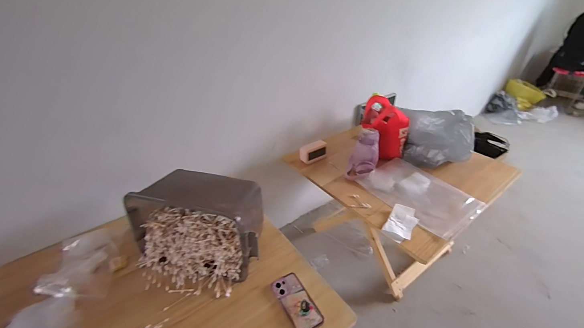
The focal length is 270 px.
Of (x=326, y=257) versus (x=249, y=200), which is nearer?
(x=249, y=200)

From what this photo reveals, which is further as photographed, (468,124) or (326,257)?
(326,257)

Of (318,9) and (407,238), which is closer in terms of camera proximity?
(407,238)

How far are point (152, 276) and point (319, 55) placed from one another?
1.127 m

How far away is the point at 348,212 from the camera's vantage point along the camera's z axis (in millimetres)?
1652

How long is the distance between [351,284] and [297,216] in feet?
1.640

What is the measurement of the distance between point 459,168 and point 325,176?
62.4cm

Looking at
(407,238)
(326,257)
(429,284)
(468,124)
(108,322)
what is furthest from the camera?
(326,257)

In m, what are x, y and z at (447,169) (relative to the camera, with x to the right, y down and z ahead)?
(0.729, 0.025, 1.279)

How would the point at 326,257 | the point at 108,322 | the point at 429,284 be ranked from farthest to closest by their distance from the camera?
the point at 326,257 → the point at 429,284 → the point at 108,322

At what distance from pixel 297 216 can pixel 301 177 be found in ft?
0.877

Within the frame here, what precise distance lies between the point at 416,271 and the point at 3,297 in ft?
5.041

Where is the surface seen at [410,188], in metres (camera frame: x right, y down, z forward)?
(0.489, 0.100, 1.126)

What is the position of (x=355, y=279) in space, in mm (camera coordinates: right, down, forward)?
(326, 594, 1411)

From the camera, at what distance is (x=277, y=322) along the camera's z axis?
2.317 ft

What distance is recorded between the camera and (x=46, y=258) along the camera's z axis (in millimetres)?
874

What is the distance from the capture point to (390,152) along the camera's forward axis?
1.304m

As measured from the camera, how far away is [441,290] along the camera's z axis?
129.3 centimetres

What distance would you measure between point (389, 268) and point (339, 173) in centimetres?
50.3

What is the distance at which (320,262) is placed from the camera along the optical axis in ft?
4.923

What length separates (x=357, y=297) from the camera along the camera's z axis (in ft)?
4.473

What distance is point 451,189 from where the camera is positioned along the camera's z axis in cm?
112.1

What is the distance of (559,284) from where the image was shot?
1296 millimetres
